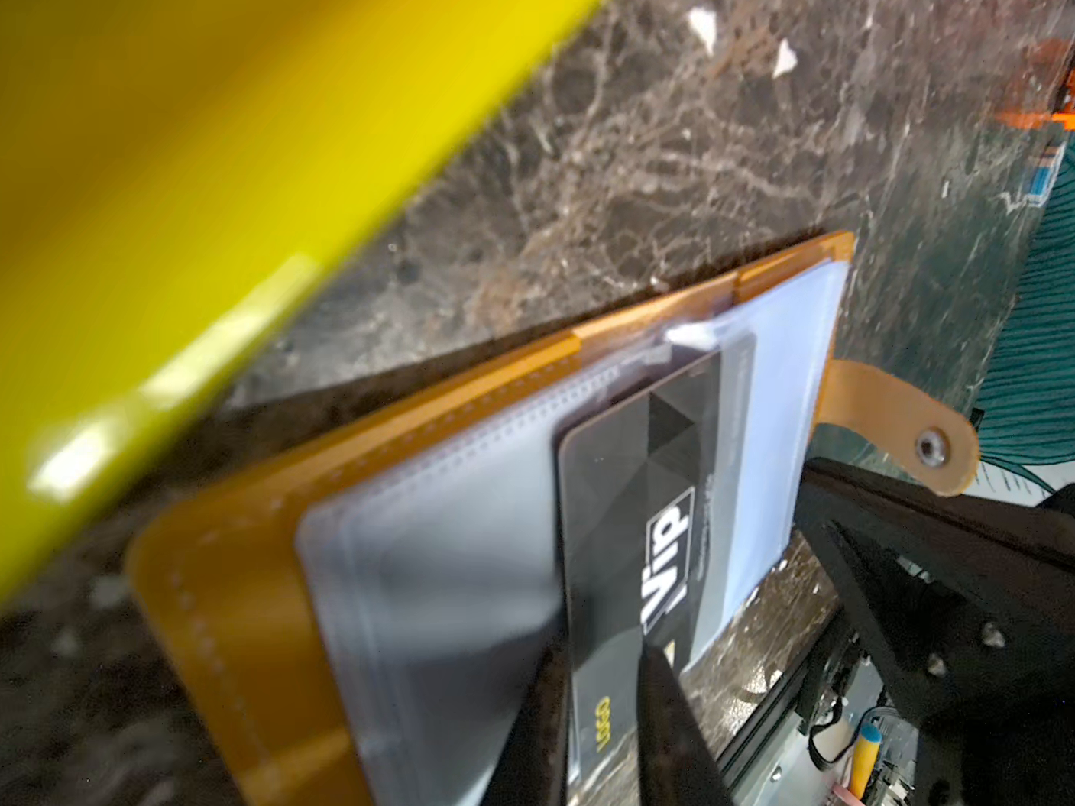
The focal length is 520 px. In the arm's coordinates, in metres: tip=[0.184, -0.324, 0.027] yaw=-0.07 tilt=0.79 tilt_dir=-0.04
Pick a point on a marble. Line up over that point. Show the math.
Marble: at (661, 159)
Going straight down, the gripper lands at: (577, 663)
Gap right in the picture ≈ 0.029 m
Gap up in the picture ≈ 0.080 m
Picture right, in the arm's axes = (cos(yaw), sin(yaw)) = (cos(-0.07), sin(-0.07)) = (0.998, -0.070)
Picture up, in the arm's axes = (-sin(yaw), cos(yaw)) = (0.070, 0.998)
Move = gap right · picture right + gap up · picture up = 0.029 · (0.998, -0.070) + 0.080 · (0.070, 0.998) = (0.035, 0.078) m
New position = tip + move = (0.184, -0.324) + (0.035, 0.078) = (0.219, -0.246) m
Length of the move = √(0.035² + 0.078²) = 0.085 m
Already lined up (within 0.02 m)? 0.085 ≥ 0.02, so no
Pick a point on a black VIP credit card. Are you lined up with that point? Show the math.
Black VIP credit card: at (636, 461)
Going straight down, the gripper lands at: (577, 663)
Gap right in the picture ≈ 0.015 m
Gap up in the picture ≈ 0.035 m
Picture right, in the arm's axes = (cos(yaw), sin(yaw)) = (cos(-0.07), sin(-0.07)) = (0.998, -0.070)
Picture up, in the arm's axes = (-sin(yaw), cos(yaw)) = (0.070, 0.998)
Move = gap right · picture right + gap up · picture up = 0.015 · (0.998, -0.070) + 0.035 · (0.070, 0.998) = (0.017, 0.034) m
New position = tip + move = (0.184, -0.324) + (0.017, 0.034) = (0.201, -0.290) m
Length of the move = √(0.017² + 0.034²) = 0.038 m
Lined up (within 0.02 m)? 0.038 ≥ 0.02, so no
